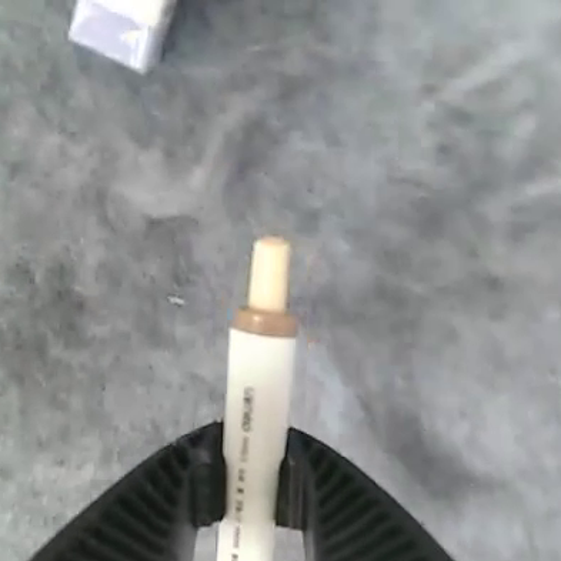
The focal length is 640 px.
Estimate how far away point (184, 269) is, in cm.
16.0
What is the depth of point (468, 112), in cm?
14.2
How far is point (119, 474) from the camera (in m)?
0.187
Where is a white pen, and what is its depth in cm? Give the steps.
Pixel: (251, 400)
Edge pixels: (225, 460), (280, 463)
Span in pixels = sqrt((280 - 225)^2 + (463 - 460)^2) = 55 px
Real span ≈ 1.1 cm
Distance from the camera = focal length * real span / span in pixels = 640 * 1.1 / 55 = 12.8 cm
